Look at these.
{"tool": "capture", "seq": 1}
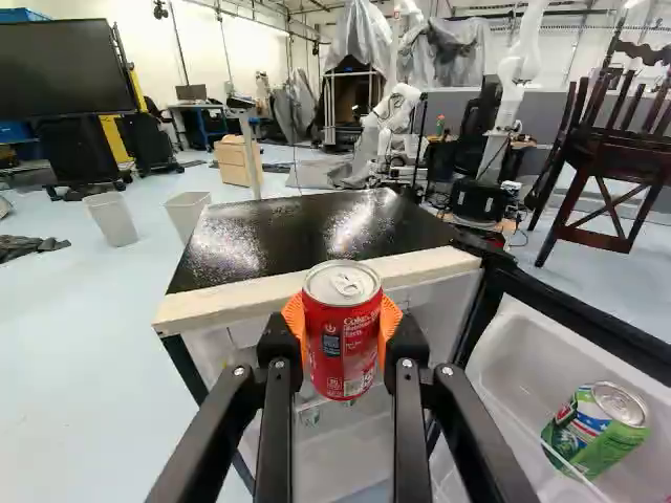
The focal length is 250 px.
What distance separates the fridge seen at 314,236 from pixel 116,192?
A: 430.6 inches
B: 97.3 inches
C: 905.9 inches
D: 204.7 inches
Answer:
B
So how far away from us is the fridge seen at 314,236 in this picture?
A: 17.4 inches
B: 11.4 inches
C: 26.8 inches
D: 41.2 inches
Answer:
A
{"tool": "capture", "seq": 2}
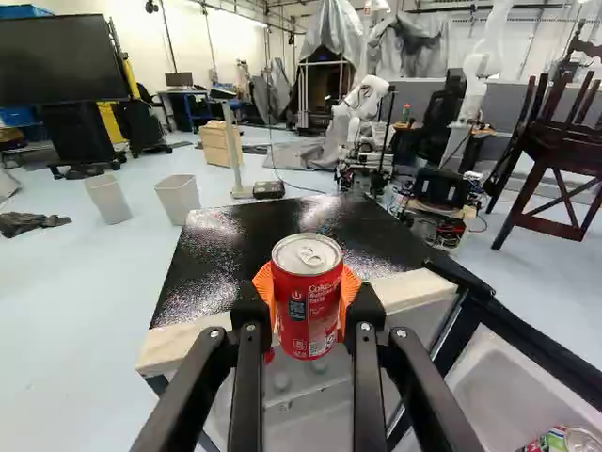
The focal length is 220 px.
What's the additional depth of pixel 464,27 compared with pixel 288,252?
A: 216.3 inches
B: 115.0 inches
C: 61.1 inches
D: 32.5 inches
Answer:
A
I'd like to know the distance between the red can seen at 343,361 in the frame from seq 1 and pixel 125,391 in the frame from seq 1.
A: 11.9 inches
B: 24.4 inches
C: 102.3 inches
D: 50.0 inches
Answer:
D
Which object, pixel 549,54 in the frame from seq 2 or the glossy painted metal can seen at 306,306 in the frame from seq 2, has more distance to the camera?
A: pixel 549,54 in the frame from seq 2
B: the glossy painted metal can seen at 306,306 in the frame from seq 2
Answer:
A
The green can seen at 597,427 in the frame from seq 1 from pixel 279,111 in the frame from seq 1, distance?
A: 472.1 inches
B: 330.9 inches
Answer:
B
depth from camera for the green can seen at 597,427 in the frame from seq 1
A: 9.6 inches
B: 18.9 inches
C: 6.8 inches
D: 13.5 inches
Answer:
A
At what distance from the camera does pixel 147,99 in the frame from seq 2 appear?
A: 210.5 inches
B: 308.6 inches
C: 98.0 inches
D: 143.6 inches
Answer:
A
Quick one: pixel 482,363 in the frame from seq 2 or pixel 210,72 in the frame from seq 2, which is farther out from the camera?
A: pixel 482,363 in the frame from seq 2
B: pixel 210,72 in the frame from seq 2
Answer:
B
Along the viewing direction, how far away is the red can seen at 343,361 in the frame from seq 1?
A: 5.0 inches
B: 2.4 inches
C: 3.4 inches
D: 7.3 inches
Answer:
D
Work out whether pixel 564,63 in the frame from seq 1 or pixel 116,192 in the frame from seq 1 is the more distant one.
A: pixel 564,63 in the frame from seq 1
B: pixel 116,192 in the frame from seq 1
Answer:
A
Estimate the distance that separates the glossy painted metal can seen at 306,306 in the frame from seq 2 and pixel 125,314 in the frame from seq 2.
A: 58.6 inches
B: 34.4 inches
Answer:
A
